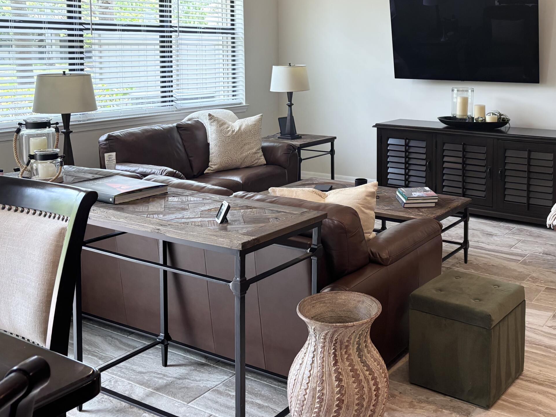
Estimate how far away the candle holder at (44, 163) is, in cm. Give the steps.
Edge pixels: (29, 165), (63, 165)
True size: about 16.2 cm
Size in pixels = 63 - 29 = 34 px
Focal length: about 650 px
Distance = focal length * true size / size in pixels = 650 * 16.2 / 34 = 309.7 cm
